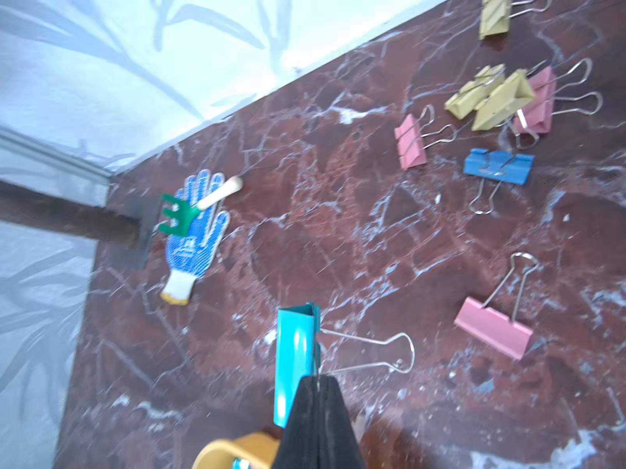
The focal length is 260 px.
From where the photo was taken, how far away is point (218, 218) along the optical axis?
0.439 meters

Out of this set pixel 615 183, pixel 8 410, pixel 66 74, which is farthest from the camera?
pixel 8 410

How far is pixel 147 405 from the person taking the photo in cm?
43.1

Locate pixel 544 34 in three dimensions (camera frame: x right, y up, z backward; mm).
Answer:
(231, 187, -261)

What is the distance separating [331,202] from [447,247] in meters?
0.145

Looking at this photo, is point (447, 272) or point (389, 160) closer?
point (447, 272)

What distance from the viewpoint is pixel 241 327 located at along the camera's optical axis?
37.0 cm

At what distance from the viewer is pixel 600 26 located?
23.9 cm

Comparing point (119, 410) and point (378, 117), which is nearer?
point (378, 117)

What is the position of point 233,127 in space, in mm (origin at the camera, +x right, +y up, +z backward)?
(-145, 181, -481)

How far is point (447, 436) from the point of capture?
0.228 metres

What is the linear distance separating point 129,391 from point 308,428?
549mm

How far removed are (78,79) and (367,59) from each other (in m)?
0.505

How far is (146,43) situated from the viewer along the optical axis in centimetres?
41.7

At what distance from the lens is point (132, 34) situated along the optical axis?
1.329 ft

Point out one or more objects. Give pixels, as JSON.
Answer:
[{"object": "teal binder clip", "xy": [294, 357]}]

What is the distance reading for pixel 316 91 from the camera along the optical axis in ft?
1.306

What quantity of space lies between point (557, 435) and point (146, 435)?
523 mm
